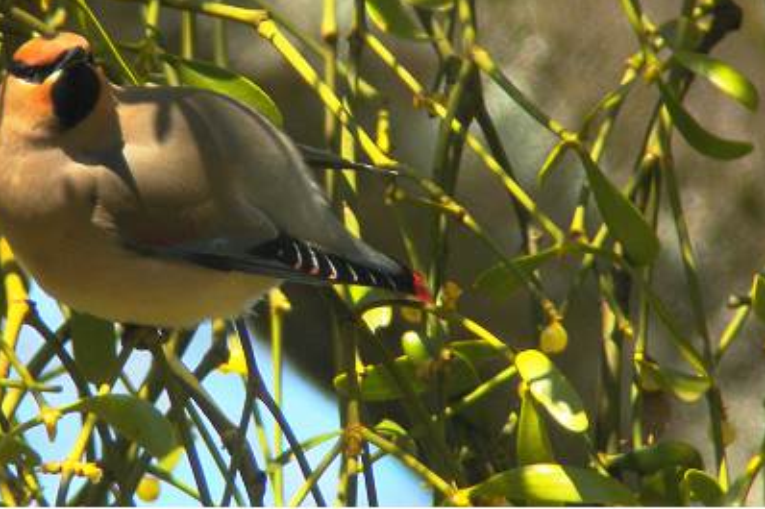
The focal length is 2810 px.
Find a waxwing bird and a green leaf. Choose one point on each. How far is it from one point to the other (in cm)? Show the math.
Waxwing bird: pixel (156, 196), depth ≈ 84.9 cm
Green leaf: pixel (552, 486), depth ≈ 71.3 cm
Gap in the image plane ≈ 13.3 cm
Depth gap = 84.9 − 71.3 = 13.6 cm
Straight-line distance = √(gap in the image plane² + depth gap²) = √(13.3² + 13.6²) = 19.0 cm
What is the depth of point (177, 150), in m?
0.84
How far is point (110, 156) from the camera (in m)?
0.85
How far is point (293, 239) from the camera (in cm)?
81.8
